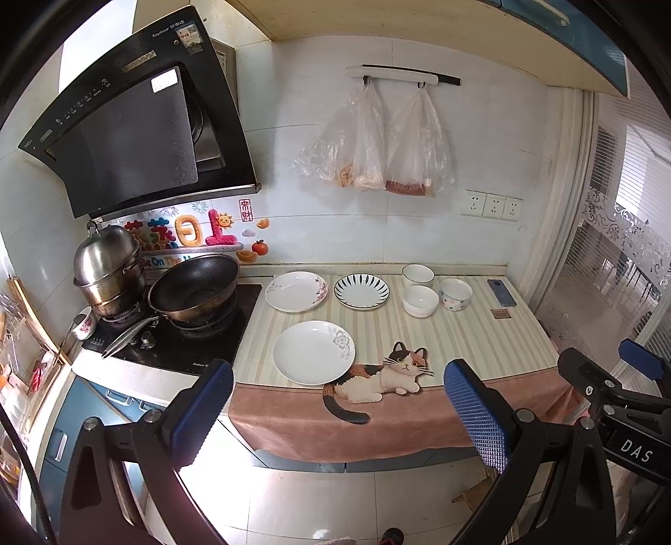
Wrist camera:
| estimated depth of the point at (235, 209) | 0.827 m |
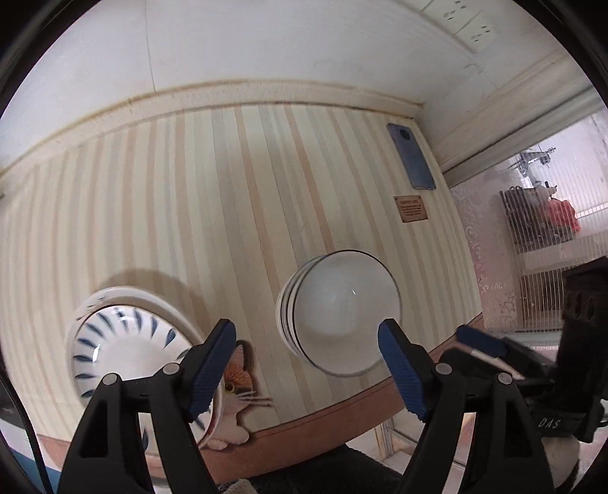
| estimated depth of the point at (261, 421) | 0.265 m |
